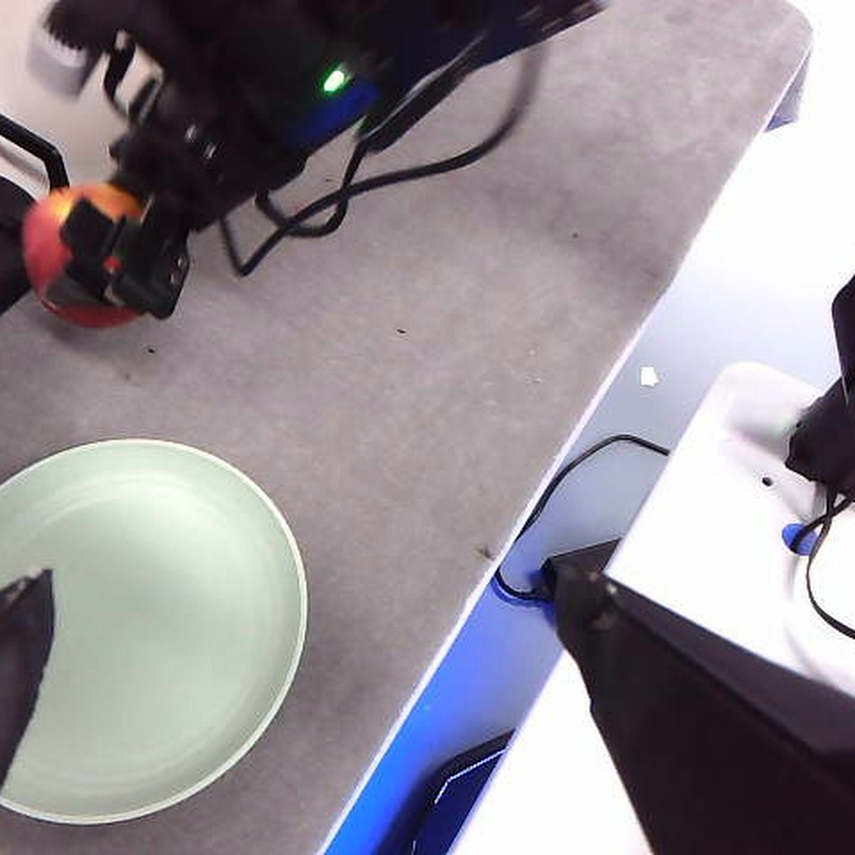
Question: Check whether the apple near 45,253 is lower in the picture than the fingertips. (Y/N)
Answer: N

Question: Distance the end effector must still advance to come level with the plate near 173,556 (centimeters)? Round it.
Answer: 29 cm

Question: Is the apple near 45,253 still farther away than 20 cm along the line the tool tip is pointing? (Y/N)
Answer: Y

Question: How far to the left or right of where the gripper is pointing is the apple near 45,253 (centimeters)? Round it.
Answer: left: 13 cm

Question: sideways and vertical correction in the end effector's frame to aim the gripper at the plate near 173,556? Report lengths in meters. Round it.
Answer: left: 0.08 m / down: 0.16 m

